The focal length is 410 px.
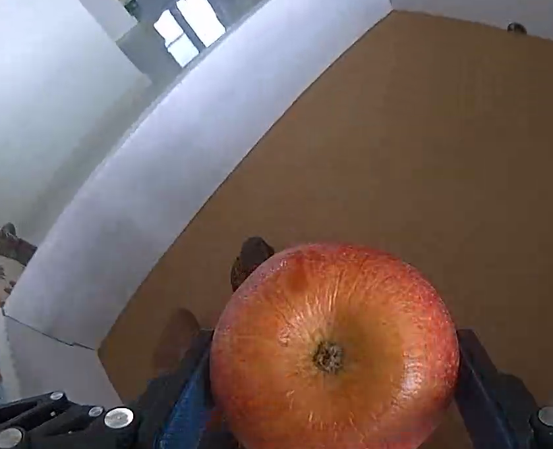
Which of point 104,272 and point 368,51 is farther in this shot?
point 368,51

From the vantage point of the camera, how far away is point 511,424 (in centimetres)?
6.2

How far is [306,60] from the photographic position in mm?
340

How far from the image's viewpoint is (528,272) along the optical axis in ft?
0.61

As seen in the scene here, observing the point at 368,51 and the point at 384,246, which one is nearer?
the point at 384,246

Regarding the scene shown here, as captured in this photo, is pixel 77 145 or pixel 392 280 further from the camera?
pixel 77 145

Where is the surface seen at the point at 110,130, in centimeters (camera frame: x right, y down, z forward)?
(-81.4, -44.9, 181.9)

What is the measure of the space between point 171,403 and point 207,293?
213mm

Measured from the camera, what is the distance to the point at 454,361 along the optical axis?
0.09m

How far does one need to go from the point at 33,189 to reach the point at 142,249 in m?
1.73

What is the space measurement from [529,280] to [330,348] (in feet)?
0.52

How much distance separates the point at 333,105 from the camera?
32.5cm

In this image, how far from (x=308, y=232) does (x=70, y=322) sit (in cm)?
20.5

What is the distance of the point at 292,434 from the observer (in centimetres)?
7.6

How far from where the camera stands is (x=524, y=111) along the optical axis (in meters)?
0.23

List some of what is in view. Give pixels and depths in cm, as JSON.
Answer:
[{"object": "apple", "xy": [333, 361], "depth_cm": 8.0}]

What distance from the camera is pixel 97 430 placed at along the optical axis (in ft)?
0.22

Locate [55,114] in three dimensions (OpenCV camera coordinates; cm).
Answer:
(-101.1, -48.8, 159.4)
